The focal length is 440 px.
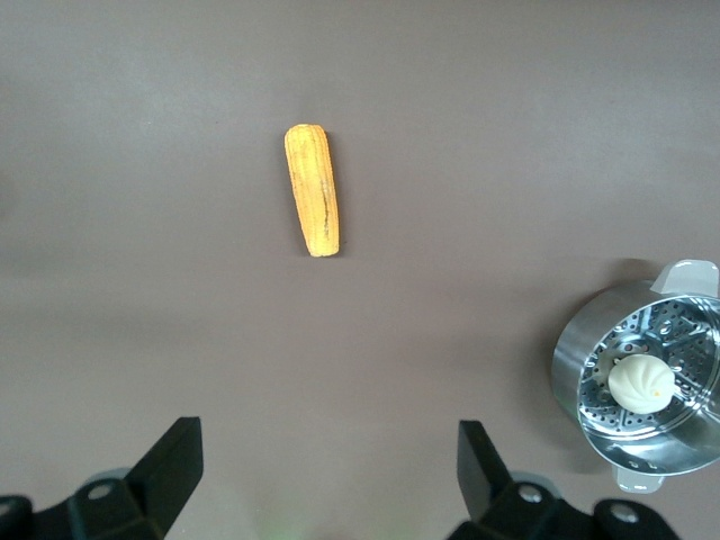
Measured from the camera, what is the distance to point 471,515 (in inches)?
4.93

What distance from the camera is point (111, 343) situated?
0.586m

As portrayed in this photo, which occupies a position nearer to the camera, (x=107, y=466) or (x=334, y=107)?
(x=334, y=107)

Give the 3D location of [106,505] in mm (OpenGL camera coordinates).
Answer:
(-58, -53, -98)

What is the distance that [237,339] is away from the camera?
58.6cm

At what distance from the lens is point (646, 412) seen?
569 millimetres

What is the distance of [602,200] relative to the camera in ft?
1.808

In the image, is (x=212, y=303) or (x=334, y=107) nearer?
(x=334, y=107)

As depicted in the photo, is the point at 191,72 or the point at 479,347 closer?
the point at 191,72

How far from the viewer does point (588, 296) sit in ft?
1.901

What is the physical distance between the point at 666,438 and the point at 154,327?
2.361 feet

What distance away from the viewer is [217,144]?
530 millimetres

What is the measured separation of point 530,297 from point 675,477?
370 millimetres

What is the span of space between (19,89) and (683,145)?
0.810 m

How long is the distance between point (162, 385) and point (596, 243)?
2.017 ft

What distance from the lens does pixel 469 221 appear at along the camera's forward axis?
0.554 meters

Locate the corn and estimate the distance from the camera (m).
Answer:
[312, 190], 0.500 m

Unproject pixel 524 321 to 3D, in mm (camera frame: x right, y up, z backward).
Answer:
(218, -67, -586)
